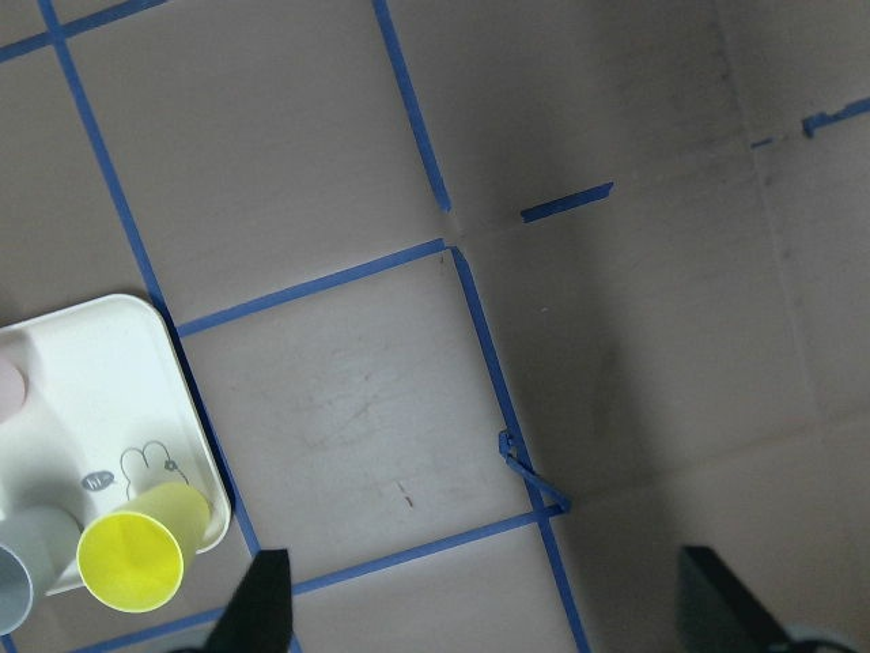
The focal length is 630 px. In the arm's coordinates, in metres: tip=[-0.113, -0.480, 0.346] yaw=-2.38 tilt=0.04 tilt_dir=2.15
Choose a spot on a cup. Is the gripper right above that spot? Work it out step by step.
Cup: pixel (137, 550)
Where the gripper would land: (457, 337)
Error right in the picture ≈ -0.245 m
Error up in the picture ≈ -0.154 m
Picture right, in the arm's axes = (cos(yaw), sin(yaw)) = (cos(-2.38), sin(-2.38)) = (-0.724, -0.690)
Picture up, in the arm's axes = (-sin(yaw), cos(yaw)) = (0.690, -0.724)
Move = error right * picture right + error up * picture up = -0.245 * (-0.724, -0.690) + (-0.154) * (0.690, -0.724) = (0.071, 0.281) m
New position = tip + move = (-0.113, -0.480) + (0.071, 0.281) = (-0.042, -0.199) m
Length of the move = sqrt(0.071^2 + 0.281^2) = 0.290 m
Lined up (within 0.02 m)? 0.290 >= 0.02, so no
